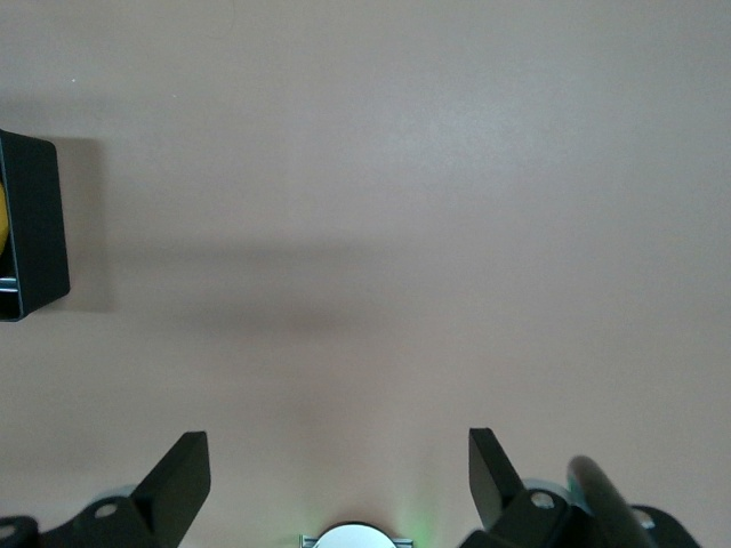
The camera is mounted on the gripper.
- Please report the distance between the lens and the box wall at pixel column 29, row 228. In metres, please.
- Close to 0.552m.
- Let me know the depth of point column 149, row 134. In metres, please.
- It's about 0.605m away.
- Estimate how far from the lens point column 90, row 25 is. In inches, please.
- Looks like 22.8in.
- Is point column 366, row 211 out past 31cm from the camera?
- Yes.
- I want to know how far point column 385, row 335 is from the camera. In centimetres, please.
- Roughly 65.0cm from the viewpoint.
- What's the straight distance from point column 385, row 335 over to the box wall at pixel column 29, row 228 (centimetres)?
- Around 48.6cm.
